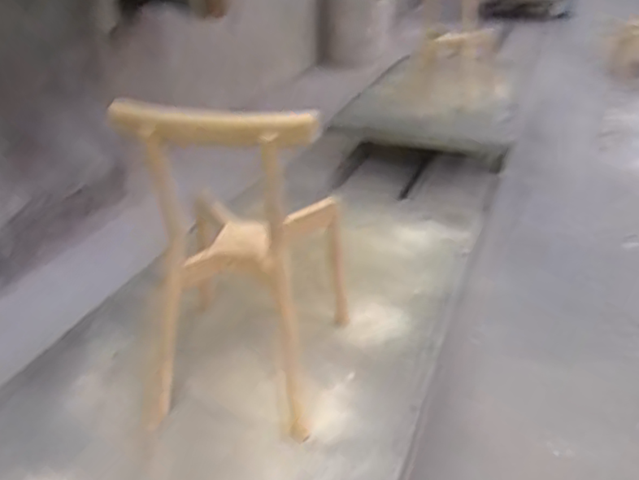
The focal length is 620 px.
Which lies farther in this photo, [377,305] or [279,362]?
[377,305]

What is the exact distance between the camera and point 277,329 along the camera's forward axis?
1.589m

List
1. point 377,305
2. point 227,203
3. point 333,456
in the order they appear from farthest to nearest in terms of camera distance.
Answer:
point 377,305 > point 227,203 > point 333,456

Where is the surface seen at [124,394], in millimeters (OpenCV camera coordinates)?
(-463, 366, 1481)

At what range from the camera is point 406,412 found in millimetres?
1501

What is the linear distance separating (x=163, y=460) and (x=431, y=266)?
42.55 inches

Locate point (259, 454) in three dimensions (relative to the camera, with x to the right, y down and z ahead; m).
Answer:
(-0.129, 0.463, 1.345)

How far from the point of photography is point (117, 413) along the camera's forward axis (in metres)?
1.457

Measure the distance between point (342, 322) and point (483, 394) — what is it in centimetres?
60.9

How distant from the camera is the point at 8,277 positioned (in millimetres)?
2424

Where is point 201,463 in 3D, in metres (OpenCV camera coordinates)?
(-0.251, 0.474, 1.322)

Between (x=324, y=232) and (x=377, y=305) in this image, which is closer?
(x=324, y=232)

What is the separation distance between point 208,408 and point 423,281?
0.835m

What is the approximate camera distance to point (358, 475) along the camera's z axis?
1.344m

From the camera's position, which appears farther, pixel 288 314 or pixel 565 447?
pixel 565 447

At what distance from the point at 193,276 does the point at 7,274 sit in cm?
136.5

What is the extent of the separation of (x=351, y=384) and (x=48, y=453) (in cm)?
71.4

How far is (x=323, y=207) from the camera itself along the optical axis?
5.047 ft

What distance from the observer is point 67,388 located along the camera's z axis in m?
1.490

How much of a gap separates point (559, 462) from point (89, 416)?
1314 millimetres

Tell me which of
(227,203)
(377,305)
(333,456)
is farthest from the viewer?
(377,305)

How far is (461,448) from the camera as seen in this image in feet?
5.875

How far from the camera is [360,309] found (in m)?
1.864
